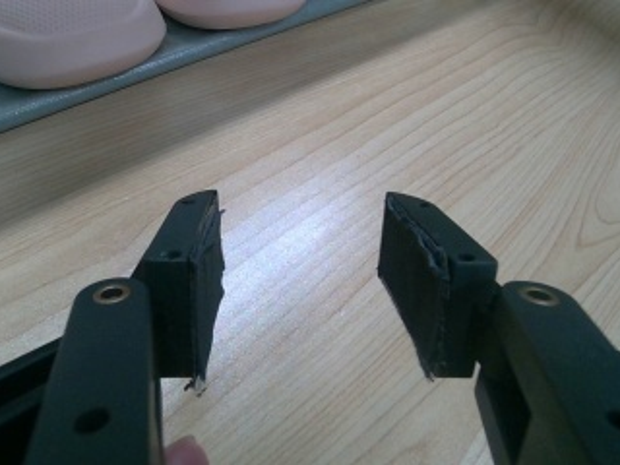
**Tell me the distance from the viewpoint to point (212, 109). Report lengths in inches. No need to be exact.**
about 8 inches

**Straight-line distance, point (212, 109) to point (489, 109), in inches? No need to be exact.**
about 7 inches

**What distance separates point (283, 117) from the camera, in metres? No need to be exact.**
about 0.22 metres

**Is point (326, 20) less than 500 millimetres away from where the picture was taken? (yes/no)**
yes

